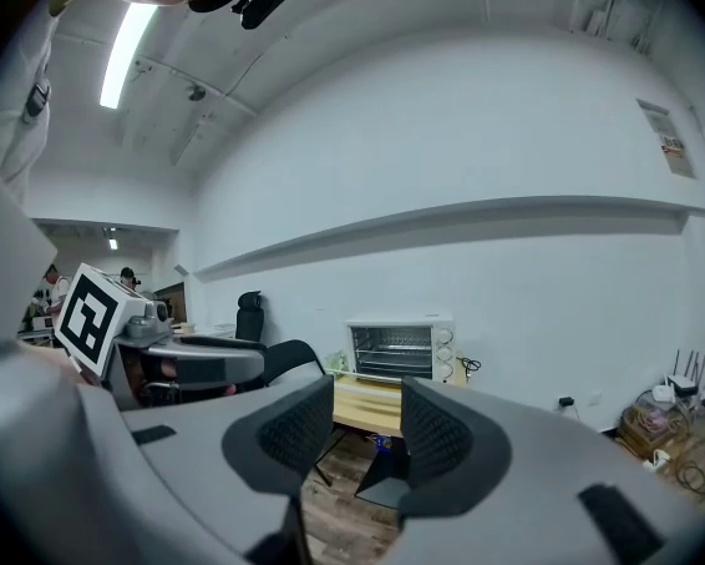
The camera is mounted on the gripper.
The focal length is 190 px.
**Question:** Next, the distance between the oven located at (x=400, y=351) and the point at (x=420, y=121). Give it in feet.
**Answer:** 4.1 feet.

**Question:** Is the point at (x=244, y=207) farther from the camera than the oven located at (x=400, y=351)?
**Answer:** Yes.

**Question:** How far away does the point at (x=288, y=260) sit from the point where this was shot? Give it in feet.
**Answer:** 5.1 feet.

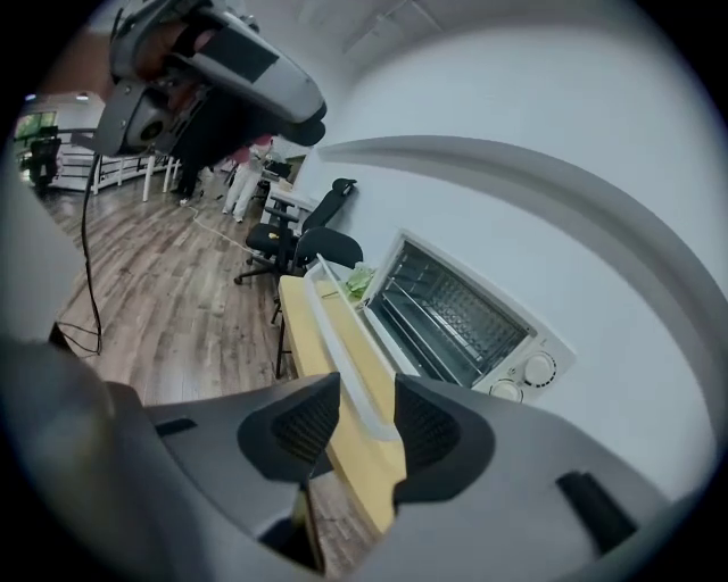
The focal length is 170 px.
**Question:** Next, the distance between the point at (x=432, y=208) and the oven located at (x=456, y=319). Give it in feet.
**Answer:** 2.0 feet.

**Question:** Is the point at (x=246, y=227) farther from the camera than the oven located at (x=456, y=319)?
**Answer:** Yes.

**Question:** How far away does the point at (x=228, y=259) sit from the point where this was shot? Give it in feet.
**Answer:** 4.8 feet.

